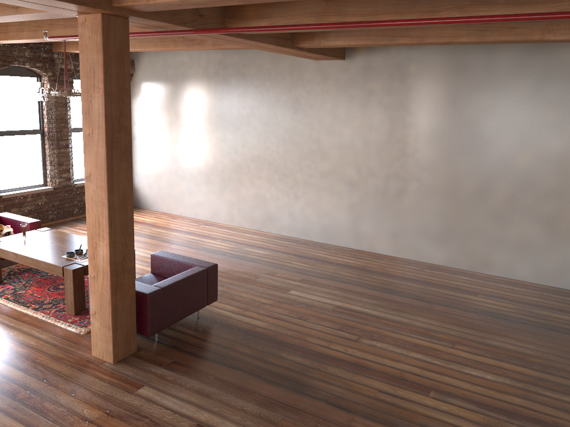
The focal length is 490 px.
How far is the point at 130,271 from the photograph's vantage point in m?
4.57

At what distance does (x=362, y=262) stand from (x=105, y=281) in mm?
4259

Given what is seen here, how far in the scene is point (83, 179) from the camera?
9867mm

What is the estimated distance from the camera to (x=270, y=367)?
15.0 feet

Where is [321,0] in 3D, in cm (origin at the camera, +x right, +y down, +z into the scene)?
(34, -176, 455)

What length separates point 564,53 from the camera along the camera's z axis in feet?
21.0

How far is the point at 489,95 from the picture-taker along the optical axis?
272 inches

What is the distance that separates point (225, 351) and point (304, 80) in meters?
4.97

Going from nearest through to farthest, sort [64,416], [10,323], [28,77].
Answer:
[64,416], [10,323], [28,77]

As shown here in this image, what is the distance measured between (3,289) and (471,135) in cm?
656

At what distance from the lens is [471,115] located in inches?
278

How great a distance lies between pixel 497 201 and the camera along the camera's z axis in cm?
706

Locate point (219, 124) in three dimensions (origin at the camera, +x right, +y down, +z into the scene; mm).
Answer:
(-1235, -1246, 9313)

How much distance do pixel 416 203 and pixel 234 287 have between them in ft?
10.3

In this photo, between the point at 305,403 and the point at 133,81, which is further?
the point at 133,81

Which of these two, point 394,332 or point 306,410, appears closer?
point 306,410

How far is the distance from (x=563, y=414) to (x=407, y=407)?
1.27 meters

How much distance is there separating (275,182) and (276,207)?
1.47ft

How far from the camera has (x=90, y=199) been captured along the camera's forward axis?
4345 mm

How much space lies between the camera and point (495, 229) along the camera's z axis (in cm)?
713

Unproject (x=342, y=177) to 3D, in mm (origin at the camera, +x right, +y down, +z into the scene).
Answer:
(951, -218, 8215)

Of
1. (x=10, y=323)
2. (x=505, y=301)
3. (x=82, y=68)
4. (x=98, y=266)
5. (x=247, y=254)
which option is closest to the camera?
(x=82, y=68)
